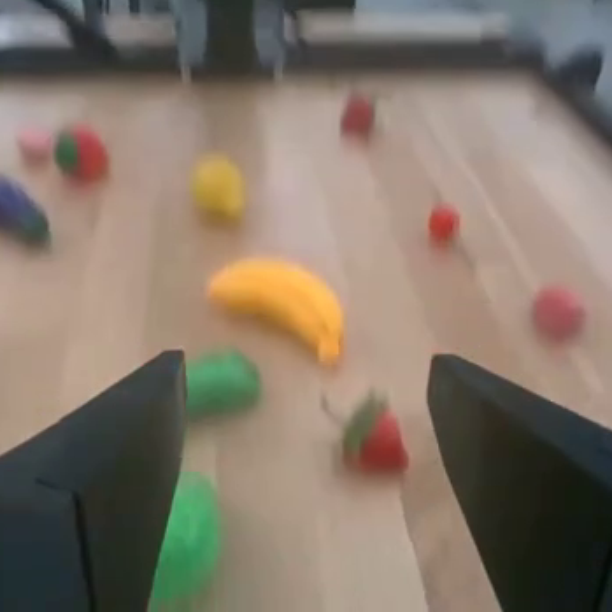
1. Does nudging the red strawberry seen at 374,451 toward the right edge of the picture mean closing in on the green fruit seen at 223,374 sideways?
no
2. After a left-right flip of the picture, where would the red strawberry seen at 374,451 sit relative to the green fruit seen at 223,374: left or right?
left
